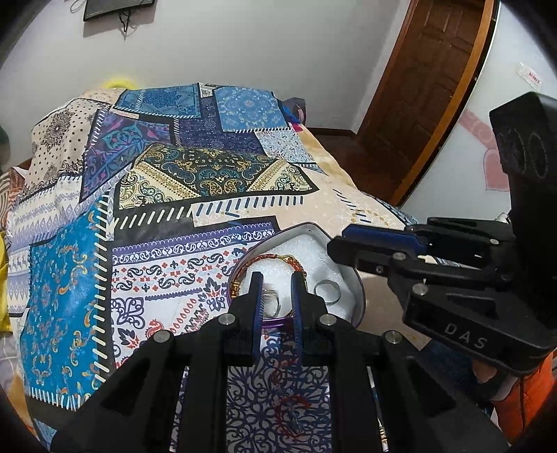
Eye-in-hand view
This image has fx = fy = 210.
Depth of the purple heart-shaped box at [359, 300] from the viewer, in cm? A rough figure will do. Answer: About 14 centimeters.
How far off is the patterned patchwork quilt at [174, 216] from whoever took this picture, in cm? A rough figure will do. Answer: About 19 centimeters.
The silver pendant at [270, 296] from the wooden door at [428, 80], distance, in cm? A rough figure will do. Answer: About 196 centimeters.
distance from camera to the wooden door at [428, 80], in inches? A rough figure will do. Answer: About 44 inches.
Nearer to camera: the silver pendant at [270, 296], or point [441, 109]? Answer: The silver pendant at [270, 296].
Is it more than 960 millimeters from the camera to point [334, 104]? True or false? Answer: True.
